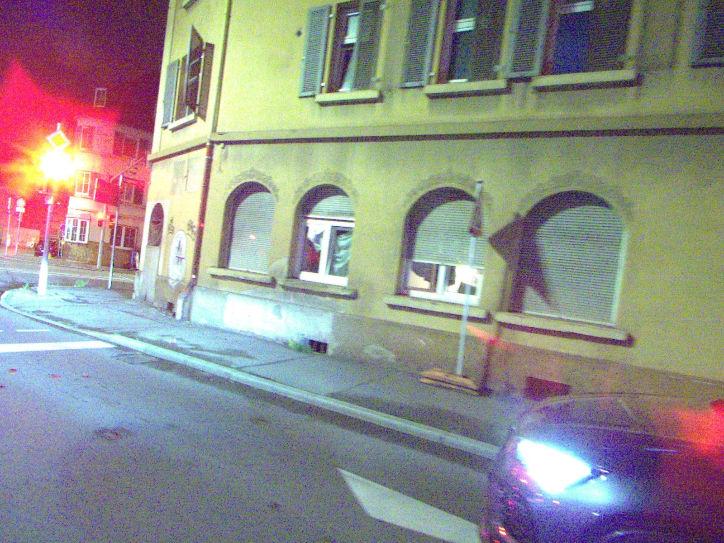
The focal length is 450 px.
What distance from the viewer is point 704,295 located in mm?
5938

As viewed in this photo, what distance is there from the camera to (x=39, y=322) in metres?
8.02

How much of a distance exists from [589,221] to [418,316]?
9.35ft

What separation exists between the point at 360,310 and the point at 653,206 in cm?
450

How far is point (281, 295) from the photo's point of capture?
8610 millimetres

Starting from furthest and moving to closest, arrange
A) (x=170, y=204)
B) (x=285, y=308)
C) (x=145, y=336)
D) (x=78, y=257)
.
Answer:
(x=78, y=257)
(x=170, y=204)
(x=285, y=308)
(x=145, y=336)

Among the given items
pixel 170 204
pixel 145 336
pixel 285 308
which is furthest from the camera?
pixel 170 204

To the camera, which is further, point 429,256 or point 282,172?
point 282,172

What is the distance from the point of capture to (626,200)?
6353 millimetres

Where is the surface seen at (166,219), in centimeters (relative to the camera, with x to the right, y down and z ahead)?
(-507, -130, 1133)

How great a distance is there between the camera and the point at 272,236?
886 cm

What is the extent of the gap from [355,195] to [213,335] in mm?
3733

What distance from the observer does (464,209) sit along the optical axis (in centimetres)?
743

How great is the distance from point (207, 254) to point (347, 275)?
3191 mm

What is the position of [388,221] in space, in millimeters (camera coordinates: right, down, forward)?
(443, -824, 7745)

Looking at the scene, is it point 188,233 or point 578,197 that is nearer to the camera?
point 578,197

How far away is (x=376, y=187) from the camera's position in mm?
7868

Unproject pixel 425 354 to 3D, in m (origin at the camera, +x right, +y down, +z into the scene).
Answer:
(1.02, 1.29, 7.28)

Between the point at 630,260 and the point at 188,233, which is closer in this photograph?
the point at 630,260

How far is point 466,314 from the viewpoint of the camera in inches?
264

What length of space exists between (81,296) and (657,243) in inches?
525

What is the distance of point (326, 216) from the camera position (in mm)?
8516

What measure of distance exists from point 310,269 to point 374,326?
7.69 feet
